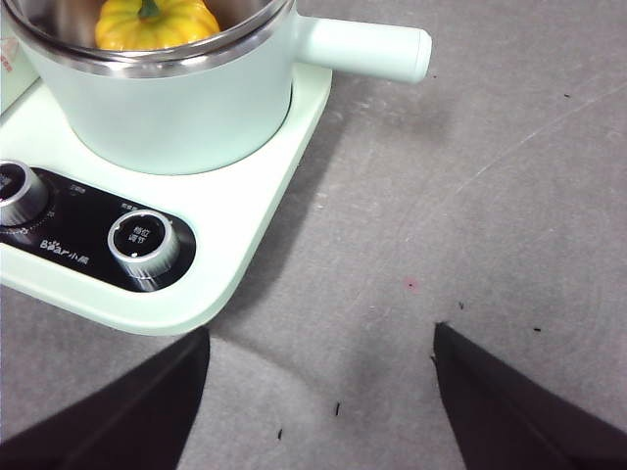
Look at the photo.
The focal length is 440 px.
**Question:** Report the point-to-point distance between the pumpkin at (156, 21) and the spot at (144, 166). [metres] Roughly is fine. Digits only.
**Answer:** 0.09

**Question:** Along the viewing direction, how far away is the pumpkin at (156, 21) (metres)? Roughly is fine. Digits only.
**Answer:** 0.27

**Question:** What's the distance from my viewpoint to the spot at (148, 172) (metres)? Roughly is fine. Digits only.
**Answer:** 0.28

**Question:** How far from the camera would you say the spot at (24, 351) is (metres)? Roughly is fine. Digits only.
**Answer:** 0.27

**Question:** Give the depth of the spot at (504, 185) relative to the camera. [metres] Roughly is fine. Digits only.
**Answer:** 0.37

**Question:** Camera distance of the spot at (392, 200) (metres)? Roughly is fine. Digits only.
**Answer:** 0.35

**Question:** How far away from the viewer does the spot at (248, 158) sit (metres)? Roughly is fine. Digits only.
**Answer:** 0.29

